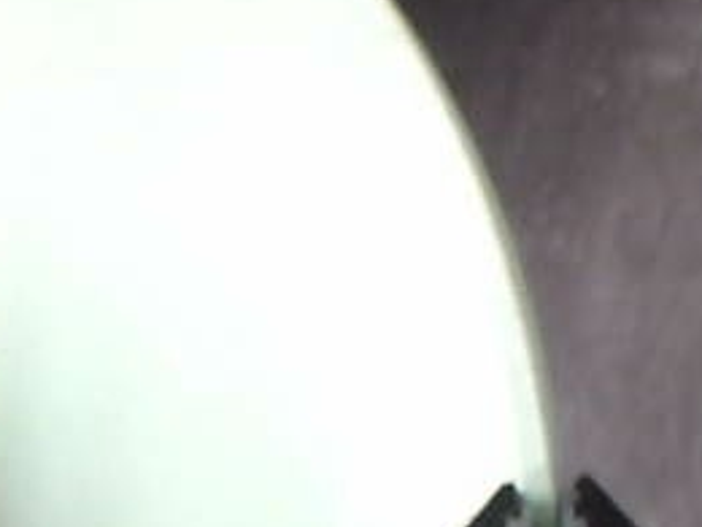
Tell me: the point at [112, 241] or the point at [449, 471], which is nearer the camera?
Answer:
The point at [449, 471].
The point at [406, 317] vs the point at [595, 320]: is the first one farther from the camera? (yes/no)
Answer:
No.
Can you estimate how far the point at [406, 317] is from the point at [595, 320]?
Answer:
Approximately 14.4 centimetres.
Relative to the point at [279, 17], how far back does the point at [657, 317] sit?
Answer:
Approximately 12.5 centimetres.
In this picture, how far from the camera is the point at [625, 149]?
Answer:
Approximately 28.6 centimetres.
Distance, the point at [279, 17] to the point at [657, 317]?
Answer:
Approximately 15.4 centimetres.
